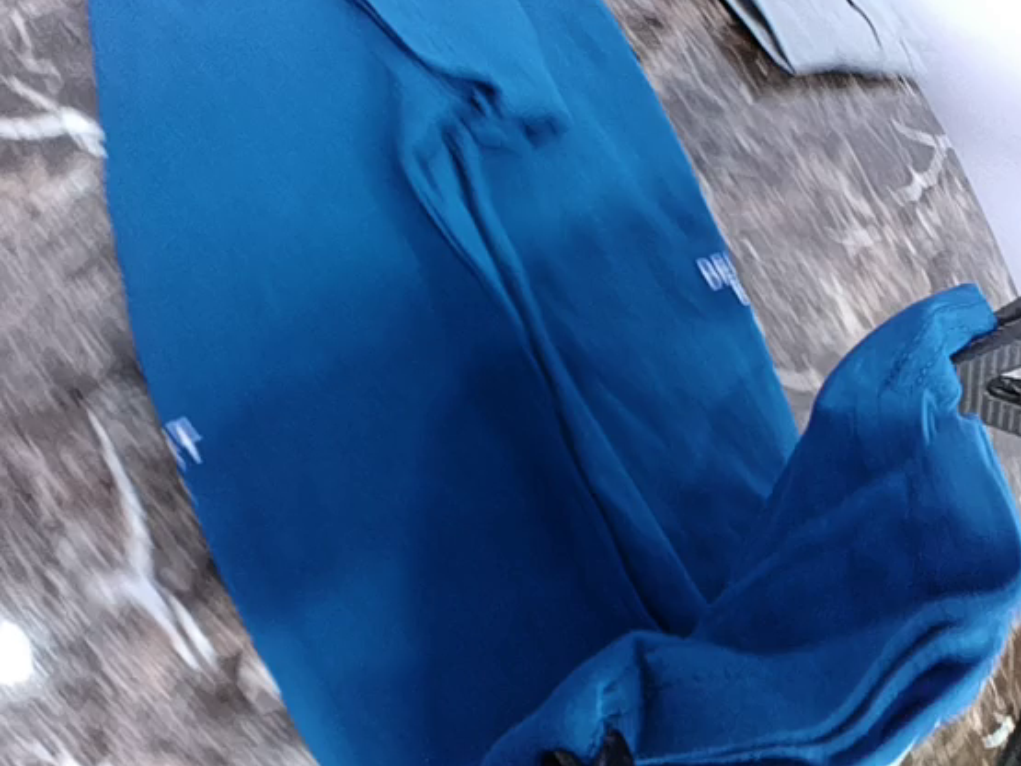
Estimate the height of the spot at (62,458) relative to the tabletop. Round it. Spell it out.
zero centimetres

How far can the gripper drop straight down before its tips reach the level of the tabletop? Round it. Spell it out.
nine centimetres

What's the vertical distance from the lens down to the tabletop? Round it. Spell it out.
eighteen centimetres

